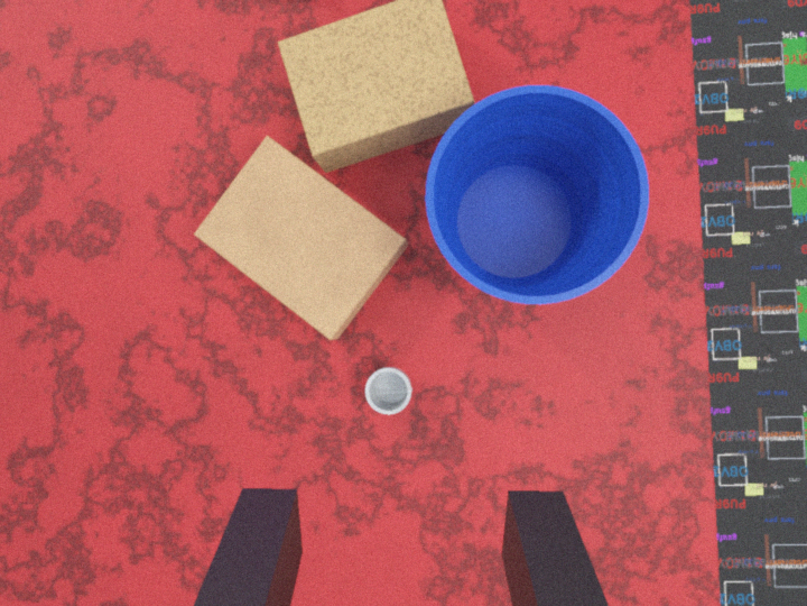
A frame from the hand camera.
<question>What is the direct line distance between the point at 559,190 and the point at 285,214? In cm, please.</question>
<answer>20 centimeters</answer>
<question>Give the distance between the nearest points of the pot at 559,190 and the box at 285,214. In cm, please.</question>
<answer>3 centimeters</answer>
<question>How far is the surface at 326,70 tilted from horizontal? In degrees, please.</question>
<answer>0 degrees</answer>
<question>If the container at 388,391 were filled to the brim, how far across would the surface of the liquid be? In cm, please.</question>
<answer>3 centimeters</answer>
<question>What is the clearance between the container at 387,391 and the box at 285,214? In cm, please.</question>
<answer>4 centimeters</answer>
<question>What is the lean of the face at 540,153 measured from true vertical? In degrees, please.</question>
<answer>11 degrees</answer>
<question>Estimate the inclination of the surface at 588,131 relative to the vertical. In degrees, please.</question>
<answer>11 degrees</answer>
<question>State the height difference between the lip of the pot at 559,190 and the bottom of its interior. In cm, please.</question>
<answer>9 centimeters</answer>
